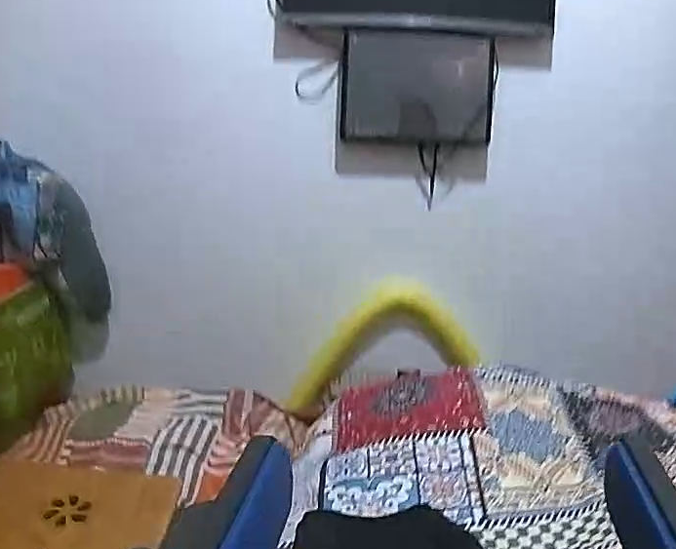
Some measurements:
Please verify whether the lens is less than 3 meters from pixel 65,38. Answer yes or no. yes
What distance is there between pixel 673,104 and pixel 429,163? Going straight from pixel 673,104 to pixel 429,163 covers 0.77 meters.
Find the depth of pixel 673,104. The picture puts pixel 673,104 at a depth of 1.55 meters.
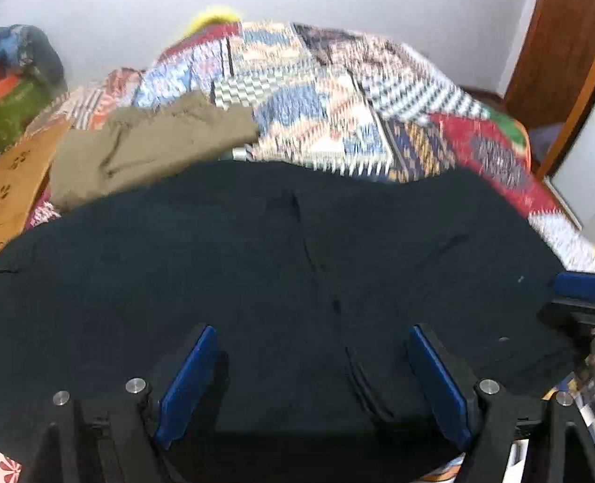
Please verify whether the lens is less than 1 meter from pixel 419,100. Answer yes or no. yes
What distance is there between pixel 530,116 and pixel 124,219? Going straight from pixel 530,116 to pixel 124,219 covers 2.48 meters.
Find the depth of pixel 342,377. The picture puts pixel 342,377 at a depth of 0.11 meters.
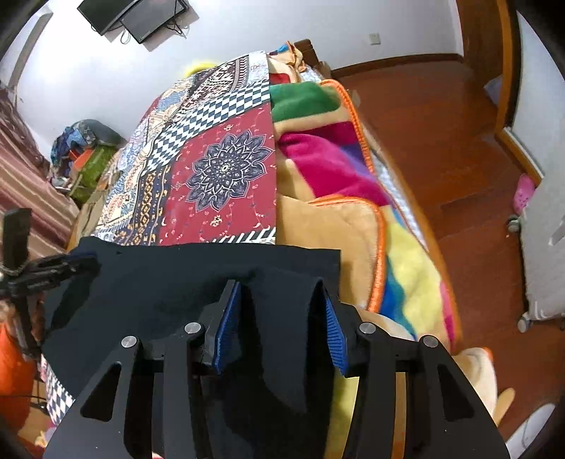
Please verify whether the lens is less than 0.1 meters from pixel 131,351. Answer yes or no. yes
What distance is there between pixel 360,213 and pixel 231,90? Going straight from pixel 360,213 to pixel 231,90 covers 0.34 meters.
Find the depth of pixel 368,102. The picture puts pixel 368,102 at a depth of 1.02 meters.
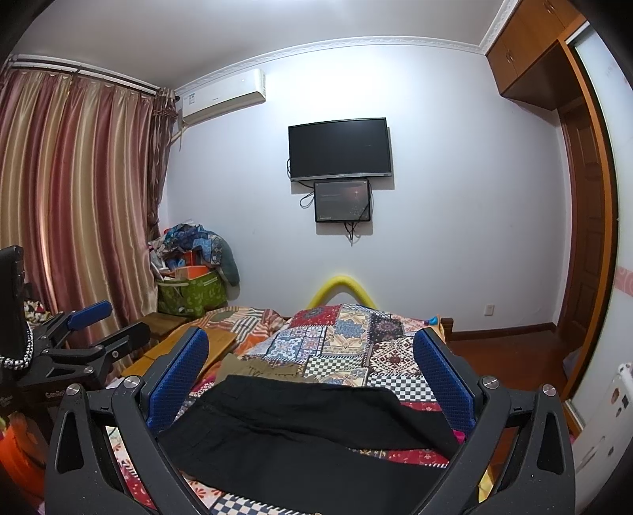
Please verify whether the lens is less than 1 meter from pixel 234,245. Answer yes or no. no
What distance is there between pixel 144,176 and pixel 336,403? Going straight from pixel 144,176 to pixel 336,403 covers 2.32 meters.
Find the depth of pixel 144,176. The picture puts pixel 144,176 at a depth of 1.78 meters.
